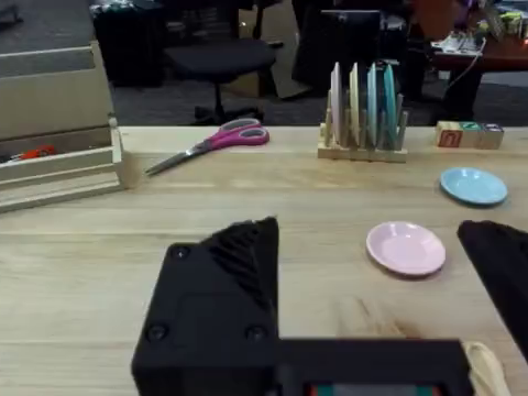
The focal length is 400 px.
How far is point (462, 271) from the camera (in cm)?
40.1
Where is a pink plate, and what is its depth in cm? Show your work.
Pixel: (406, 248)
Edges: (366, 239), (445, 258)
Span in pixels = sqrt((445 - 366)**2 + (258 - 239)**2) = 81 px
Physical span ~ 7.9 cm
Distance from the camera = focal length * physical span / span in pixels = 400 * 7.9 / 81 = 39.0 cm
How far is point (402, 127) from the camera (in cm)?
54.6
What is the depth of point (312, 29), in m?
2.489
